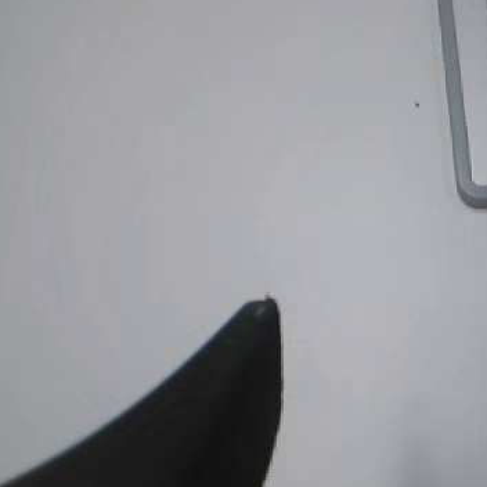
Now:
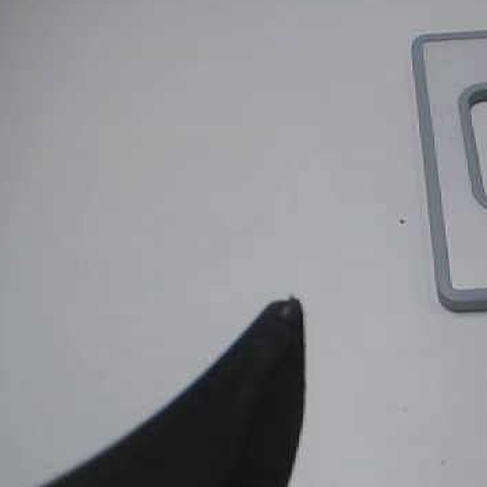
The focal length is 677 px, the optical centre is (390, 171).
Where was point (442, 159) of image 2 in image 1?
[462, 29]
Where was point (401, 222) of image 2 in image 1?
[417, 105]
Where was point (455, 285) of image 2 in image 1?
[476, 181]
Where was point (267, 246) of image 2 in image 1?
[269, 135]
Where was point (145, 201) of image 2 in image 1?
[131, 82]
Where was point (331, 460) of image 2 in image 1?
[347, 365]
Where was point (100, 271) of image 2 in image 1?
[89, 164]
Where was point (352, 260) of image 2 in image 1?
[362, 150]
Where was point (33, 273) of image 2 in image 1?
[18, 166]
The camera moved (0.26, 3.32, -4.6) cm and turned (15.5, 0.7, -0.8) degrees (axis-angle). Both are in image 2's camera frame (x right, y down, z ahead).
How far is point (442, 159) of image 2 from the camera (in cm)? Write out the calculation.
Same point in image 1: (462, 29)
Lens distortion: small
With the camera's turn undone = (462, 29) rotated by (-15.5, -0.7, 0.8) degrees = (453, 215)
Shift in y = 215 - 159 = 56 px
Pixels from centre = 215 - 171 = 44 px
Depth = (focal length · move down - pixels from centre · move ahead) / shift = (677 · 3.32 - 44 · (-4.6)) / 56 = (2247.64 - (-202.4)) / 56 = 2450.04 / 56 = 43.8 cm
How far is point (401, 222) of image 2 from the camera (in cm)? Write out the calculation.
Same point in image 1: (417, 105)
Lens distortion: small
With the camera's turn undone = (417, 105) rotated by (-15.5, -0.7, 0.8) degrees = (409, 290)
Shift in y = 290 - 222 = 68 px
Pixels from centre = 290 - 171 = 119 px
Depth = (focal length · move down - pixels from centre · move ahead) / shift = (677 · 3.32 - 119 · (-4.6)) / 68 = (2247.64 - (-547.4)) / 68 = 2795.04 / 68 = 41.1 cm
